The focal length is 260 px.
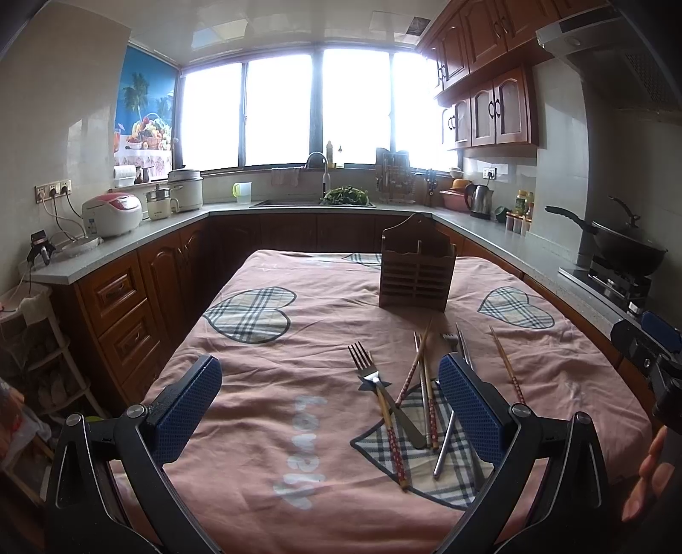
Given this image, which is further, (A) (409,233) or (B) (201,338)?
(A) (409,233)

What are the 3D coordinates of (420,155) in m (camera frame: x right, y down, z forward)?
(0.816, -1.095, 2.046)

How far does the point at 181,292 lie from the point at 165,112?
176.8 centimetres

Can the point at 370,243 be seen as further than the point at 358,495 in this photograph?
Yes

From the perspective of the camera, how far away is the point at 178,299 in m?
1.260

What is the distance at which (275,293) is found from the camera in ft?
1.844

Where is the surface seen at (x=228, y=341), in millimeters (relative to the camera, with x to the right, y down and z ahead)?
(-160, 99, 394)

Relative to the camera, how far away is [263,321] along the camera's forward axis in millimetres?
452

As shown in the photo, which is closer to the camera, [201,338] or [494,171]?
[201,338]

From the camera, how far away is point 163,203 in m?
1.350

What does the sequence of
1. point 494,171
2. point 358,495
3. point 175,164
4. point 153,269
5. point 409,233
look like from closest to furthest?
point 358,495 < point 409,233 < point 153,269 < point 494,171 < point 175,164

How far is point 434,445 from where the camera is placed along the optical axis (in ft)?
0.732

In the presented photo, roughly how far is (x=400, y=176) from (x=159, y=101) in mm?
2179

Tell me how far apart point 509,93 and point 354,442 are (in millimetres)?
1551

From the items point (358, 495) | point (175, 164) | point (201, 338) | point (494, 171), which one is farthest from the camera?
point (175, 164)

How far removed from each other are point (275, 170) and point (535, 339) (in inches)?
79.71

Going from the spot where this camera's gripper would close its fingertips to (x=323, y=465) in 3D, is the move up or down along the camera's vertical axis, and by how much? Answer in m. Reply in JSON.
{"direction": "down", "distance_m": 0.146}

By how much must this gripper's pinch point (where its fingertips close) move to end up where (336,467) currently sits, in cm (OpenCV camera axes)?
(0.8, 14.7, 7.7)

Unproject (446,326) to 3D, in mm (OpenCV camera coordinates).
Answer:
(218, 86, 449)

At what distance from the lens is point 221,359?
0.349 m

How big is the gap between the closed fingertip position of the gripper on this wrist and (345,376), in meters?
0.224

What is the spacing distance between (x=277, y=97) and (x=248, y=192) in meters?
0.980

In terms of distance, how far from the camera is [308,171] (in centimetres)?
194.2

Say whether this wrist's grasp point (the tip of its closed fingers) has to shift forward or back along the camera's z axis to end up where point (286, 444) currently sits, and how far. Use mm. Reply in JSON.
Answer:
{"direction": "forward", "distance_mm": 103}

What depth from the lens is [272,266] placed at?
71.8cm

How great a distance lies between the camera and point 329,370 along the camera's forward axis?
34.2 cm

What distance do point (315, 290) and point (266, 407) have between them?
1.094 ft
